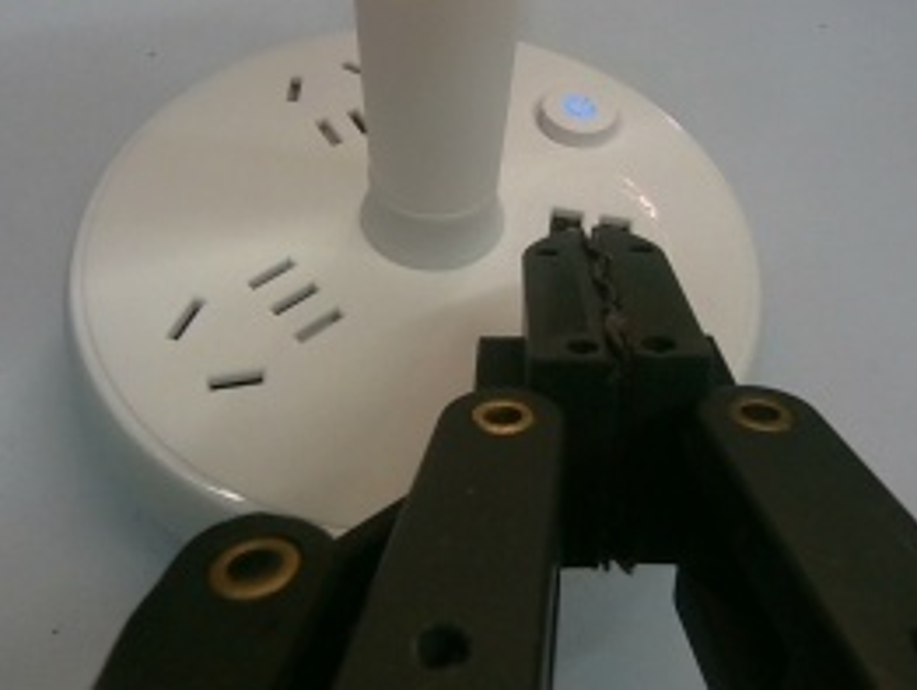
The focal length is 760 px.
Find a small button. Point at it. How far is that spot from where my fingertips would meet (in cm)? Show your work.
Where the fingertips would meet: pixel (579, 320), depth ≈ 11.4 cm
Small button: pixel (579, 113), depth ≈ 14.9 cm
Ahead = object depth - fingertip depth = 14.9 - 11.4 = 3.5 cm
Right of the fingertips ≈ 0.3 cm
Down from the fingertips ≈ -3.8 cm
Total distance = √(ahead² + right² + down²) = √(3.5² + 0.3² + (-3.8)²) = 5.2 cm
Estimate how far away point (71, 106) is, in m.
0.184
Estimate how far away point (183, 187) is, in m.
0.132
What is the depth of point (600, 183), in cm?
14.2
